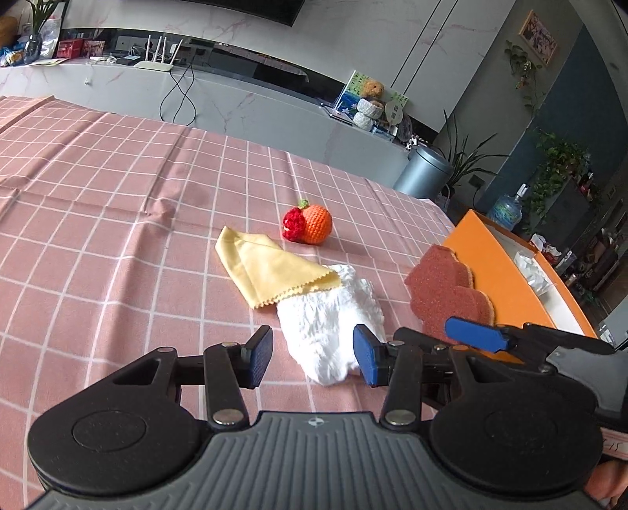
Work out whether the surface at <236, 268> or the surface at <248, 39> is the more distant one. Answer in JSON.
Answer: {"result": "surface at <248, 39>"}
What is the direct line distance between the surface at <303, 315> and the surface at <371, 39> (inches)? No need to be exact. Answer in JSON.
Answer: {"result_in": 67}
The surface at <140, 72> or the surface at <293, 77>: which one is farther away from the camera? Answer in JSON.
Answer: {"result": "surface at <293, 77>"}
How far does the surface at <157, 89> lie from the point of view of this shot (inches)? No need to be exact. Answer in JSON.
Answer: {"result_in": 42}
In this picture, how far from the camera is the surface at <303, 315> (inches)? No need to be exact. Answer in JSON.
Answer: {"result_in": 9}
